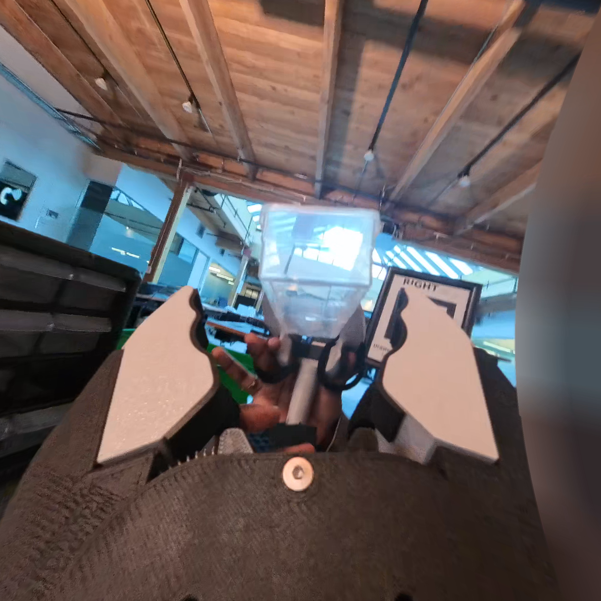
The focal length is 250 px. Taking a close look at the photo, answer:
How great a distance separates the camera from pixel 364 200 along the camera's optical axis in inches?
173.70

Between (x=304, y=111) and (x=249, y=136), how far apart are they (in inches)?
44.54

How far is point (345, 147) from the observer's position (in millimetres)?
3515

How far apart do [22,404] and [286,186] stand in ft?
16.17

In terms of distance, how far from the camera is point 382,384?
0.235 feet

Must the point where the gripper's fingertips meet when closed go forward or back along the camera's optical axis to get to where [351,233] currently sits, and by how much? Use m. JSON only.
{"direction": "back", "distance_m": 0.028}

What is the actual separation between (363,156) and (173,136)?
9.945ft

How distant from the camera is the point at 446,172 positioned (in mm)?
3407

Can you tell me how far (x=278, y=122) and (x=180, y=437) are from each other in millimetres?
4154

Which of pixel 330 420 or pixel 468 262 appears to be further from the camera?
pixel 468 262

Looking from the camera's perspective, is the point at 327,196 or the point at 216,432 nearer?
the point at 216,432

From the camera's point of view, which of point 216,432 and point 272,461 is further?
point 216,432

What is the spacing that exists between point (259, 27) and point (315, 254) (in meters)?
3.42

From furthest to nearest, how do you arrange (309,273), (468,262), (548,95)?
(468,262), (548,95), (309,273)

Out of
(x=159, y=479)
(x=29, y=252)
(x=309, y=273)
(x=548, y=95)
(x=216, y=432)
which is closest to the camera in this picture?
(x=159, y=479)

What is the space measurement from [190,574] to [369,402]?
0.26 metres

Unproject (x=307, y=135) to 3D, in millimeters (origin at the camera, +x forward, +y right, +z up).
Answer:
(3498, 98, 2286)

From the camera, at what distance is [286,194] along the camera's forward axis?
4580mm

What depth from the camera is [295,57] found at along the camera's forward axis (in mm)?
2530

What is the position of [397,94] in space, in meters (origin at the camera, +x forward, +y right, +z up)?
(2.601, 0.996, 2.126)

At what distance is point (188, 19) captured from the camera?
7.232 ft

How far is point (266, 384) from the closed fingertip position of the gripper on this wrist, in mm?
164

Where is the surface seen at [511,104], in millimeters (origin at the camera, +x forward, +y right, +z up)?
(2382, 1997, 1852)

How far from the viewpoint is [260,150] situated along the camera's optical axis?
4.12m

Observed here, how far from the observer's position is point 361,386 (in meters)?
0.94

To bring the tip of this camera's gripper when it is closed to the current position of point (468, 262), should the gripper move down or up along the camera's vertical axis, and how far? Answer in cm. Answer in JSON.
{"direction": "up", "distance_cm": 64.1}

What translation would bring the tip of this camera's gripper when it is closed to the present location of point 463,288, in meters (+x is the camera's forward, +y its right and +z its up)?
(0.540, 0.442, 0.023)
